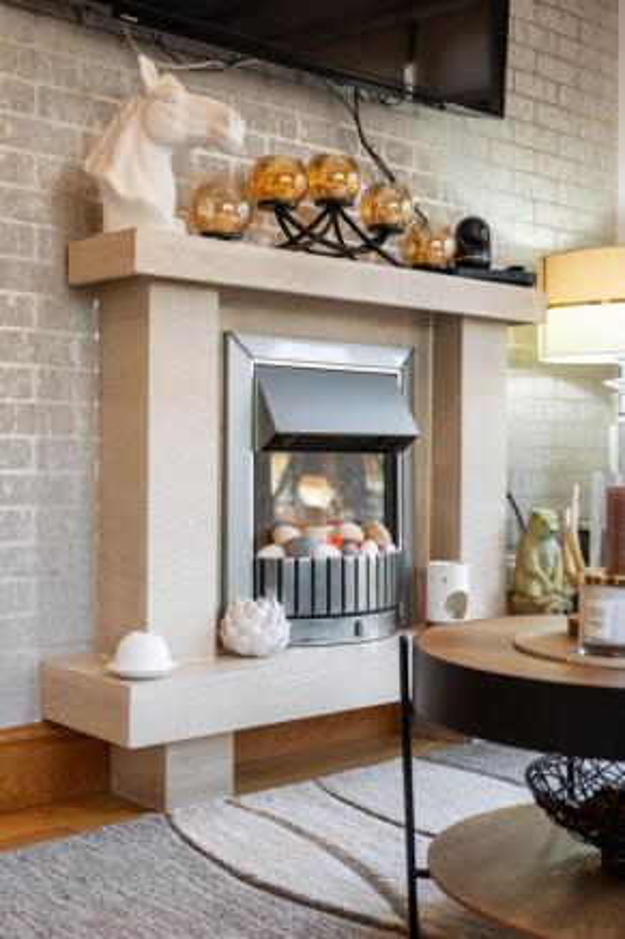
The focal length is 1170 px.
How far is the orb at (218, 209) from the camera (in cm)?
224.4
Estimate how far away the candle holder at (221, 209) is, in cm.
224.4
